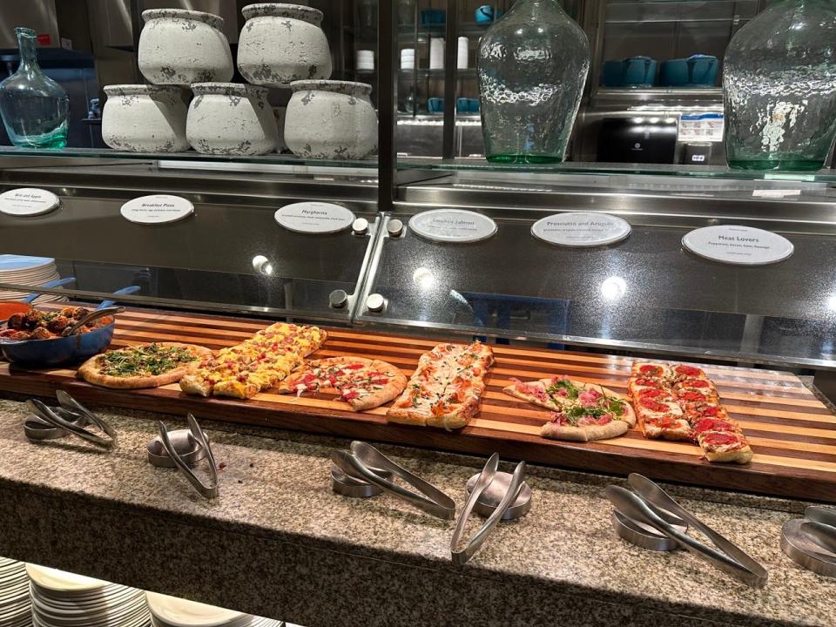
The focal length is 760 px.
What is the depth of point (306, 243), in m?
1.252
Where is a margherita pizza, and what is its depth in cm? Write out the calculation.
Pixel: (142, 365)
Opposite edges: (77, 374), (210, 354)
Span in the image = sqrt((210 - 77)^2 + (374 - 354)^2) = 134 px
Real span ≈ 25.1 cm
Depth = focal length * real span / span in the image = 760 * 25.1 / 134 = 142.4 cm
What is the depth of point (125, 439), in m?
1.294
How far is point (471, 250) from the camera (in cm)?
119.6
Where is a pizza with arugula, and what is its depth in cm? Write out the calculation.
Pixel: (576, 408)
Opposite edges: (506, 387), (635, 424)
Span in the image = sqrt((635 - 506)^2 + (424 - 387)^2) = 134 px
Real span ≈ 22.2 cm
Depth = focal length * real span / span in the image = 760 * 22.2 / 134 = 125.9 cm
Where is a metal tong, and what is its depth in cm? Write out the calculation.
Pixel: (700, 549)
Opposite edges: (608, 487), (765, 581)
Span in the image = sqrt((765 - 608)^2 + (581 - 487)^2) = 183 px
Real span ≈ 24.1 cm
Depth = focal length * real span / span in the image = 760 * 24.1 / 183 = 100.1 cm
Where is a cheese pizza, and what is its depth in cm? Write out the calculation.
Pixel: (444, 387)
Opposite edges: (401, 422), (489, 347)
Span in the image = sqrt((489 - 401)^2 + (422 - 347)^2) = 116 px
Real span ≈ 20.2 cm
Depth = focal length * real span / span in the image = 760 * 20.2 / 116 = 132.3 cm
